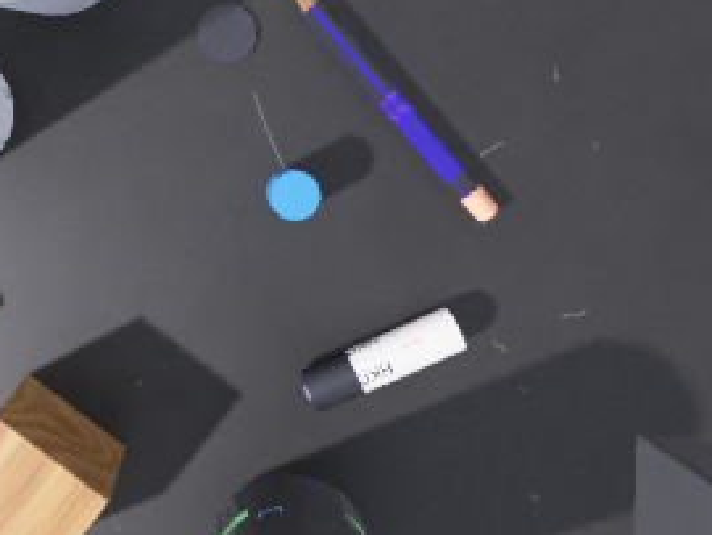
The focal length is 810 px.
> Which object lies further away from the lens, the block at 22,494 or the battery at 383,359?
battery
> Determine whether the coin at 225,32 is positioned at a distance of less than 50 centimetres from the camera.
Yep.
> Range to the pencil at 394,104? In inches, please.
12.8
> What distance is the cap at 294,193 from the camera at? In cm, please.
30.9
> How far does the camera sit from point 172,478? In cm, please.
34.4
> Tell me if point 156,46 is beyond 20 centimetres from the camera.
Yep.
